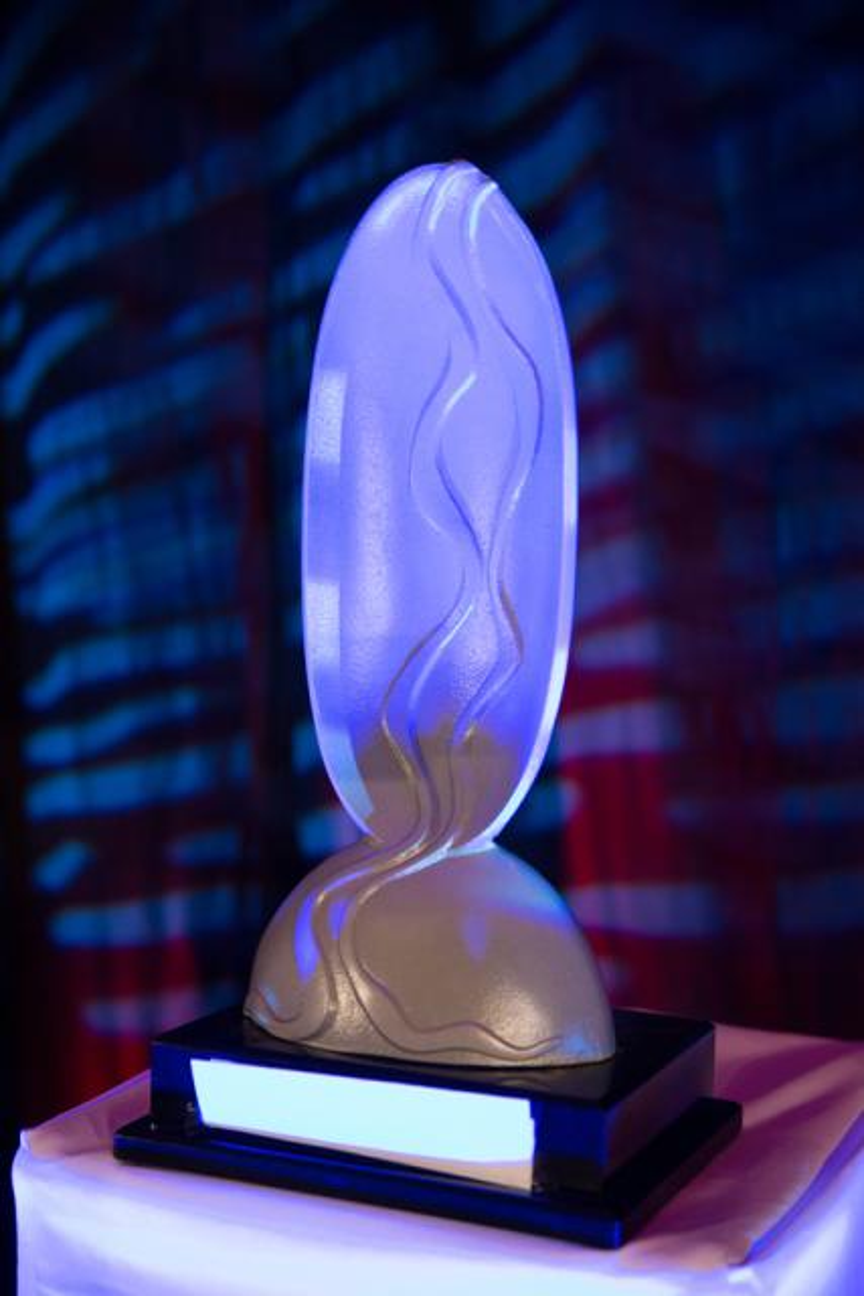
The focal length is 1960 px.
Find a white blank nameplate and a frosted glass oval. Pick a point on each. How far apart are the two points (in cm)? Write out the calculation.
White blank nameplate: pixel (373, 1118), depth ~ 69.0 cm
Frosted glass oval: pixel (438, 515), depth ~ 71.7 cm
Difference across the image ~ 21.5 cm
Depth difference = 71.7 - 69.0 = 2.7 cm
Total distance = sqrt(difference across the image**2 + depth difference**2) = sqrt(21.5**2 + 2.7**2) = 21.7 cm
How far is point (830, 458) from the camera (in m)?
0.951
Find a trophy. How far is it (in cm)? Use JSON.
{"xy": [432, 770], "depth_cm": 72.7}
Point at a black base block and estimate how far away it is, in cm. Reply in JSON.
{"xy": [571, 1112], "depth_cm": 65.6}
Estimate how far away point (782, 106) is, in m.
0.957
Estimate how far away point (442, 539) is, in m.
0.718
